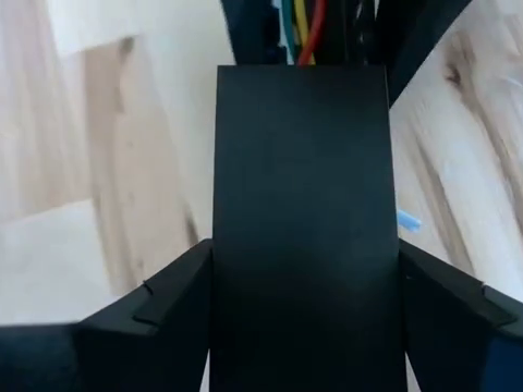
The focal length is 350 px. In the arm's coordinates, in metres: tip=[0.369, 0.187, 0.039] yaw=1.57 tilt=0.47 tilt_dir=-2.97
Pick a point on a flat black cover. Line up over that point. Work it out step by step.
Flat black cover: at (303, 207)
Going straight down, the gripper lands at: (309, 253)
Error right in the image ≈ -0.001 m
Error up in the image ≈ 0.013 m
Image right, in the arm's axes = (cos(yaw), sin(yaw)) = (cos(1.57), sin(1.57)) = (0.001, 1.000)
Image up, in the arm's axes = (-sin(yaw), cos(yaw)) = (-1.000, 0.001)
Move = error right × image right + error up × image up = -0.001 × (0.001, 1.000) + 0.013 × (-1.000, 0.001) = (-0.013, -0.001) m
Goal = tip + move = (0.369, 0.187) + (-0.013, -0.001) = (0.356, 0.186) m
Distance to move = √((-0.013)² + (-0.001)²) = 0.013 m
Lined up already (within 0.02 m)? 0.013 < 0.02, so yes
